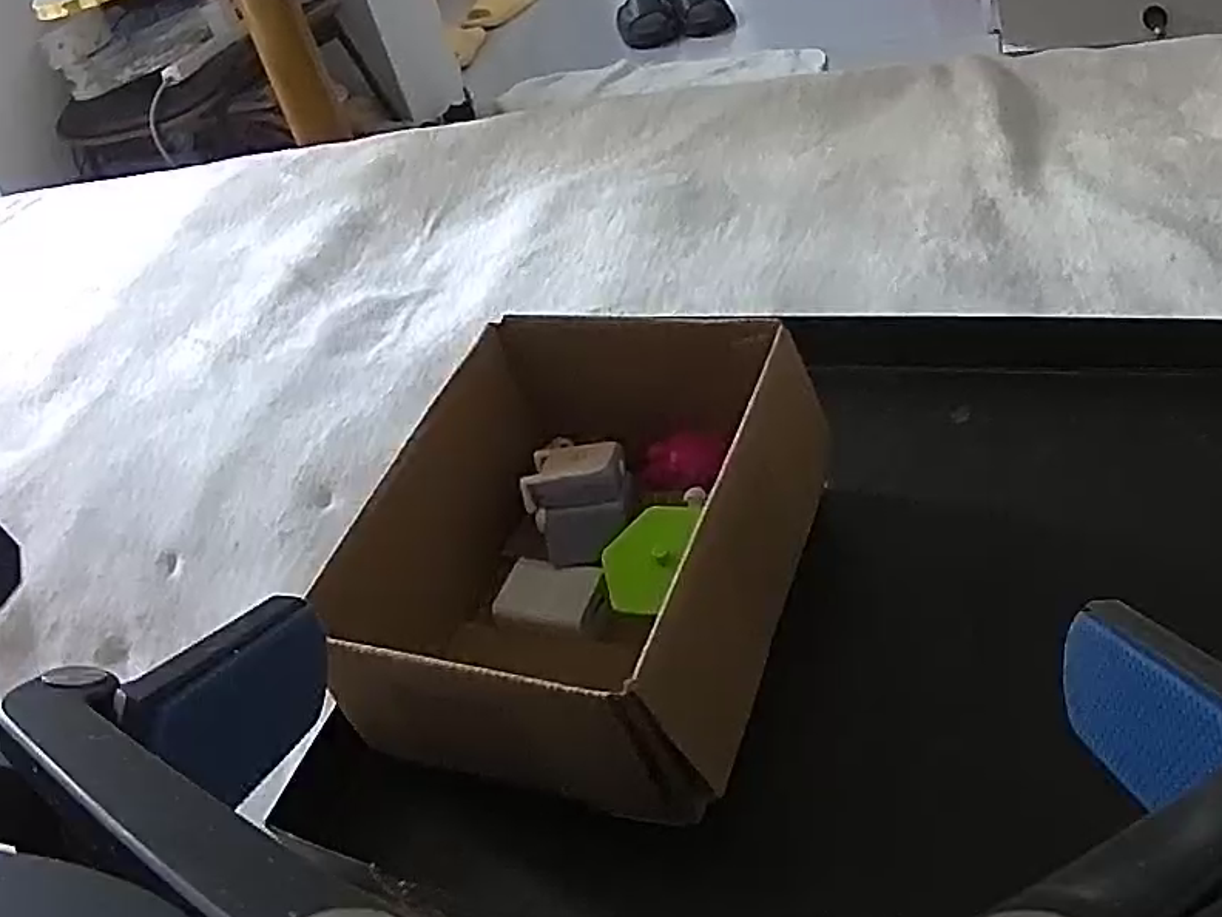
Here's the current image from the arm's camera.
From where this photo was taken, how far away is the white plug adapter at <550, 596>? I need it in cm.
Estimated at 48cm.

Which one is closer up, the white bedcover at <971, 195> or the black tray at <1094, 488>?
The black tray, it seems.

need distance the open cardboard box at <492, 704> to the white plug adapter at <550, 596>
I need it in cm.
11cm or so.

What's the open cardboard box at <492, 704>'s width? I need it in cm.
17cm, roughly.

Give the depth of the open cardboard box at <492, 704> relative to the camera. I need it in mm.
Its depth is about 366mm.

